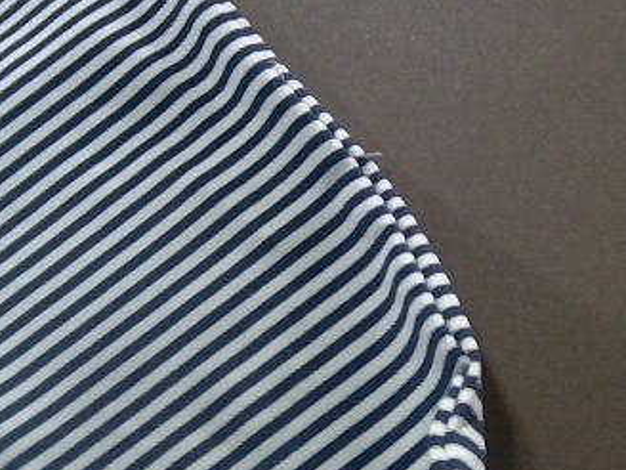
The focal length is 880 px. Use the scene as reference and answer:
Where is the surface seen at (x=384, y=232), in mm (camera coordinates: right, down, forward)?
(17, -1, 215)

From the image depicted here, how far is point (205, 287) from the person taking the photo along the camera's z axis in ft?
0.755

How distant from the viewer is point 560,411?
0.201 meters

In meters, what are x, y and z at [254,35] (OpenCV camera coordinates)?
(-0.016, -0.055, 0.242)

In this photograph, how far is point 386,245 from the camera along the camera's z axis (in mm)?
214

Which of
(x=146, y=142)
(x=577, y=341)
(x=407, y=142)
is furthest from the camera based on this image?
(x=146, y=142)

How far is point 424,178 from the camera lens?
22.2 cm

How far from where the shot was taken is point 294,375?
0.217 metres

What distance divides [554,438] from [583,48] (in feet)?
0.315

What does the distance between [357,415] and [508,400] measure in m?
0.035

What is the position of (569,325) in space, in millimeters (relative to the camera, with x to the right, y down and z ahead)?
(60, 22, 204)

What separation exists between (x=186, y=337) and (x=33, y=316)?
4.5 cm

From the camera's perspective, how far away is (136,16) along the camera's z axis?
25.5 centimetres

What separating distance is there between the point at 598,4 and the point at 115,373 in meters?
0.155

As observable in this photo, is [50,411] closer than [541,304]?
No

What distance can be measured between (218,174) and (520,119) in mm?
80

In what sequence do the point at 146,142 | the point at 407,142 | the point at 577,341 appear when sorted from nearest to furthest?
the point at 577,341, the point at 407,142, the point at 146,142

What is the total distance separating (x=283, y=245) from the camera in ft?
0.737

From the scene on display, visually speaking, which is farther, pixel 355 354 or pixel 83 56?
pixel 83 56

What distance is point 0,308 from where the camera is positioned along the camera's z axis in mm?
249

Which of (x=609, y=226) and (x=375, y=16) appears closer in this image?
(x=609, y=226)

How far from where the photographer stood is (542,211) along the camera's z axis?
211mm
